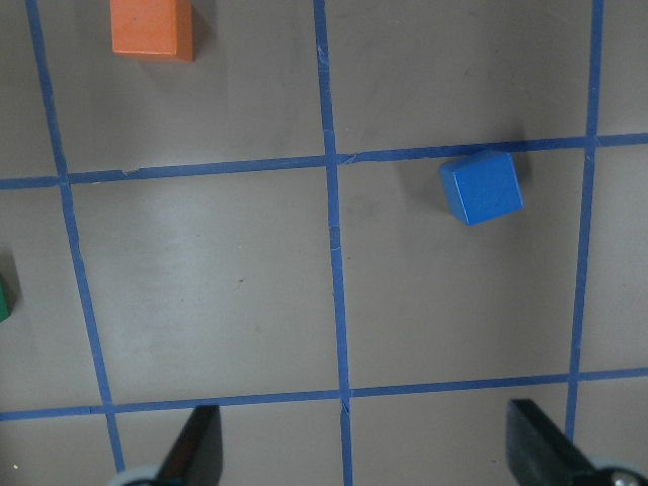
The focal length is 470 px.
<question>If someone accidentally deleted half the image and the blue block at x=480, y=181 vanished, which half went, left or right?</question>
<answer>Right</answer>
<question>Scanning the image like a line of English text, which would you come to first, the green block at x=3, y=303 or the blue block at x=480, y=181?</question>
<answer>The green block</answer>
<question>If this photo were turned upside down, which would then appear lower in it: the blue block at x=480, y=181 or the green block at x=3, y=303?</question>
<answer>The blue block</answer>
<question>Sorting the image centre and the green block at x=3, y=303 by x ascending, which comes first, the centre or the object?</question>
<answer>The object</answer>
